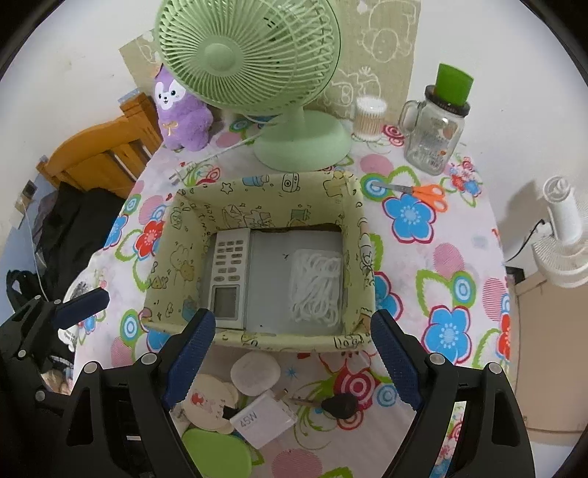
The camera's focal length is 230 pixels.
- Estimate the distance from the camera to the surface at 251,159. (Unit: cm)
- About 37.2 cm
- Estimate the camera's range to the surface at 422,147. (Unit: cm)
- About 28.6 cm
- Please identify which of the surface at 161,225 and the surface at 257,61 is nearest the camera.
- The surface at 257,61
